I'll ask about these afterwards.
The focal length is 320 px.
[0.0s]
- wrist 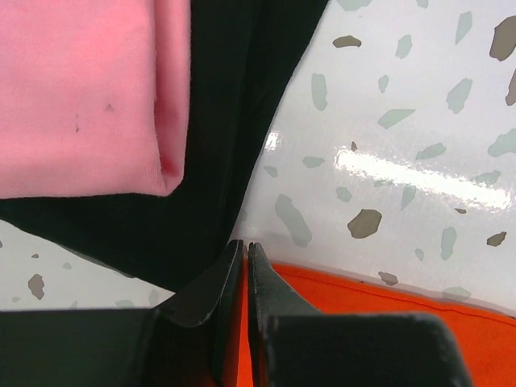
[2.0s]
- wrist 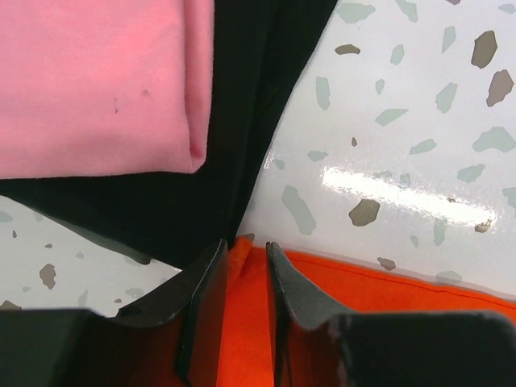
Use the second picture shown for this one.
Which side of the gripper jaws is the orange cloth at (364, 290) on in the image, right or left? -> Right
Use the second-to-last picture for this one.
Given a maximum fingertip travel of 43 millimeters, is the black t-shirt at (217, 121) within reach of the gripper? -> No
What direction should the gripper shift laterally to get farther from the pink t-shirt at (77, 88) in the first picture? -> Right
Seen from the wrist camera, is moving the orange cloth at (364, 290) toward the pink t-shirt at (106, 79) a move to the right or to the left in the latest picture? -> Left
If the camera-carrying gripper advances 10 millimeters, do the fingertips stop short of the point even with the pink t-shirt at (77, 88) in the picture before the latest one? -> Yes
